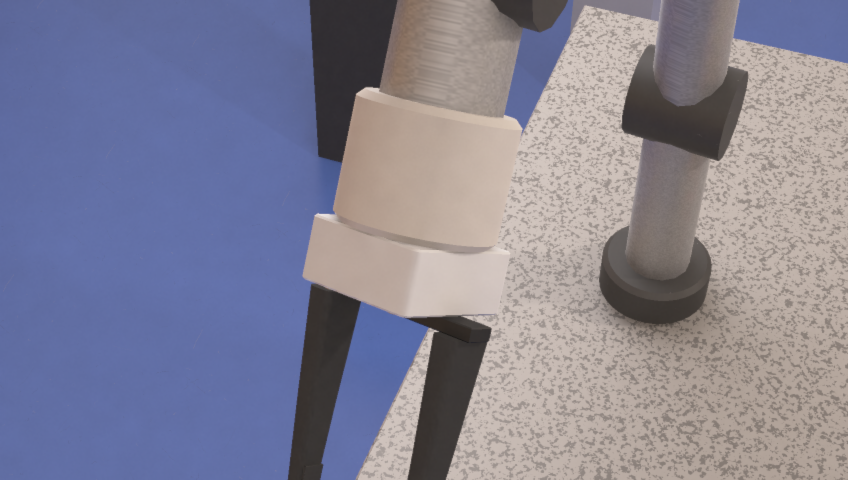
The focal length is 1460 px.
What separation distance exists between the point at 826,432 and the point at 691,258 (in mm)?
170

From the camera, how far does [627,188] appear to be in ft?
4.12

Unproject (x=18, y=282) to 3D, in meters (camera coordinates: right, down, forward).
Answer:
(-0.627, 0.066, 2.261)

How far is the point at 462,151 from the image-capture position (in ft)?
1.78

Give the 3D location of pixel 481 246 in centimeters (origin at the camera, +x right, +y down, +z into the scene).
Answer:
(2.2, 0.2, 56.0)

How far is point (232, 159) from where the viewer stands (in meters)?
2.46

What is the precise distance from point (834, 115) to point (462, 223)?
86.0 centimetres

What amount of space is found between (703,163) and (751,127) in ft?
0.91

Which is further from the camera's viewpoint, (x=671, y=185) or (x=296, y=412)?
(x=671, y=185)

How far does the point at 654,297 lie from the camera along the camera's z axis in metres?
1.12

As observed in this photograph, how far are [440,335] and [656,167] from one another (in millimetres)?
533

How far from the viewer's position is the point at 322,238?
0.57 metres

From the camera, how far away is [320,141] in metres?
2.44

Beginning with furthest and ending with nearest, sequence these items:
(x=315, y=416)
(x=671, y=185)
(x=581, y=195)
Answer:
1. (x=581, y=195)
2. (x=671, y=185)
3. (x=315, y=416)

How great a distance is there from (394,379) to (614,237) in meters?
1.01

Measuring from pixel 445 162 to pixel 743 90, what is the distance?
21.35 inches

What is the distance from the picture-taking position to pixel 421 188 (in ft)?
1.78

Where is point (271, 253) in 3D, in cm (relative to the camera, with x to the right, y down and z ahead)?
(-24.1, 2.1, 230.9)

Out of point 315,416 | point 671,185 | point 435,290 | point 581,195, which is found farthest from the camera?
point 581,195

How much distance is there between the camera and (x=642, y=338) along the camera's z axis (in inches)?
44.74

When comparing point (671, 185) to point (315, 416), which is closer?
point (315, 416)

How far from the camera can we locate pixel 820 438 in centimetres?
107.0

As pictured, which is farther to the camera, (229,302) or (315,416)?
(229,302)
